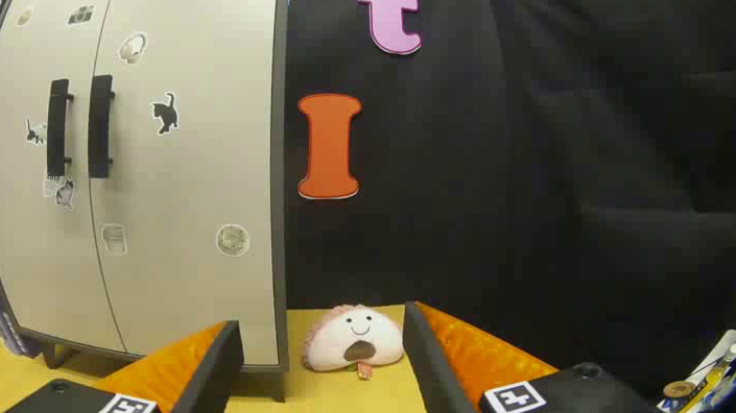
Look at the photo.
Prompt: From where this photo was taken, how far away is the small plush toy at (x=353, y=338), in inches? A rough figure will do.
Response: 25 in

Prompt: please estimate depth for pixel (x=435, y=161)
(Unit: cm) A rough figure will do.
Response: 106 cm

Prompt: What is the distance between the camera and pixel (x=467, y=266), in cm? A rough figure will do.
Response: 117 cm

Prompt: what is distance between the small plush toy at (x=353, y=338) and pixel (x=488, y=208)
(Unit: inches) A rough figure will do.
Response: 29 in

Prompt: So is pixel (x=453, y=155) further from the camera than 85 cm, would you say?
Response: yes

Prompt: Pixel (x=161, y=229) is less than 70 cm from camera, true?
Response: yes

